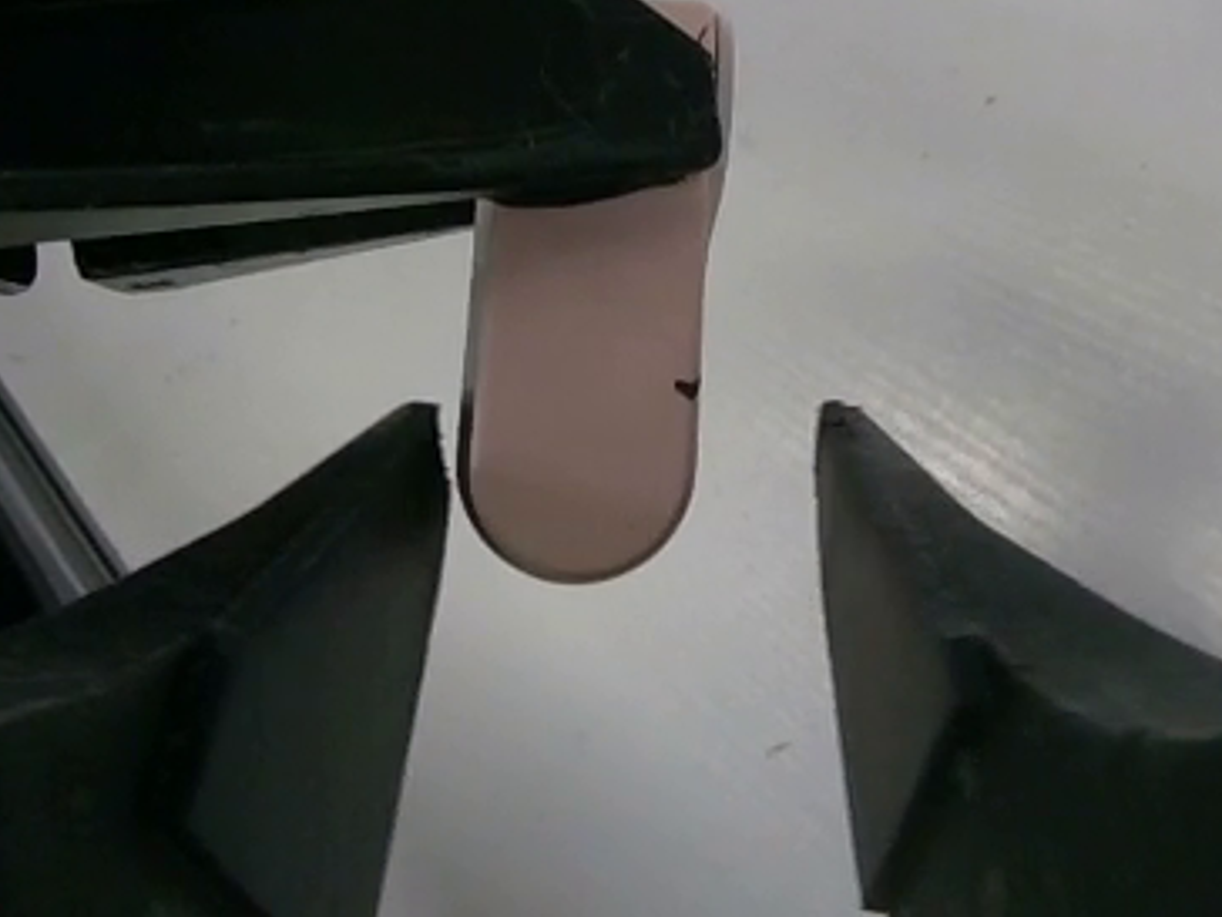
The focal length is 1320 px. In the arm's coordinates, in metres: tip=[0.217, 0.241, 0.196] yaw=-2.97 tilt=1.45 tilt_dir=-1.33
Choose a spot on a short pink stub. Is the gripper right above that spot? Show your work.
Short pink stub: pixel (585, 354)
Spot straight below the gripper: (625, 438)
Offset right in the image ≈ 0.010 m (measured parallel to the ground, though from here the point appears left of the landing spot)
Offset up in the image ≈ -0.002 m
Image right, in the arm's axes = (cos(yaw), sin(yaw)) = (cos(-2.97), sin(-2.97)) = (-0.985, -0.171)
Image up, in the arm's axes = (-sin(yaw), cos(yaw)) = (0.171, -0.985)
Move = offset right × image right + offset up × image up = 0.010 × (-0.985, -0.171) + (-0.002) × (0.171, -0.985) = (-0.010, 0.000) m
New position = tip + move = (0.217, 0.241) + (-0.010, 0.000) = (0.207, 0.241) m
Length of the move = √((-0.010)² + 0.000²) = 0.010 m
Lined up (within 0.02 m)? 0.010 < 0.02, so yes
